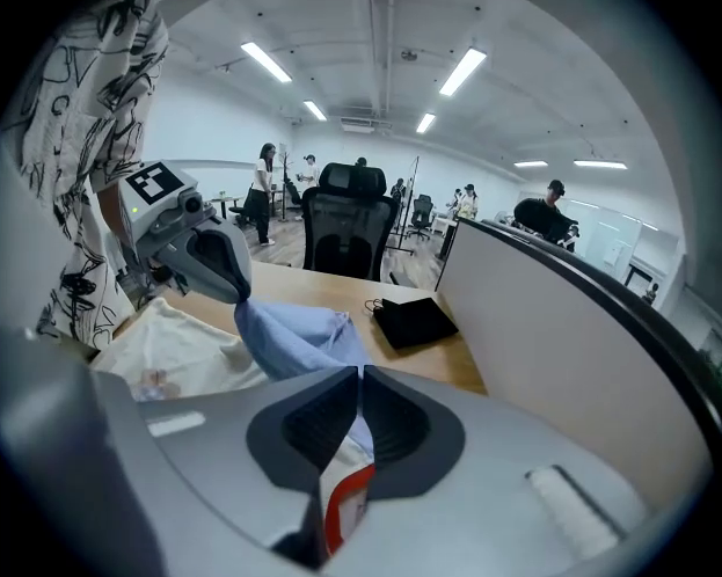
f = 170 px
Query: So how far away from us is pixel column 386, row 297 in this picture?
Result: about 488 mm
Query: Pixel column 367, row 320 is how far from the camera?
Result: about 396 mm
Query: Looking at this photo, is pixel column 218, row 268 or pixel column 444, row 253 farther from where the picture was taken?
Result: pixel column 444, row 253
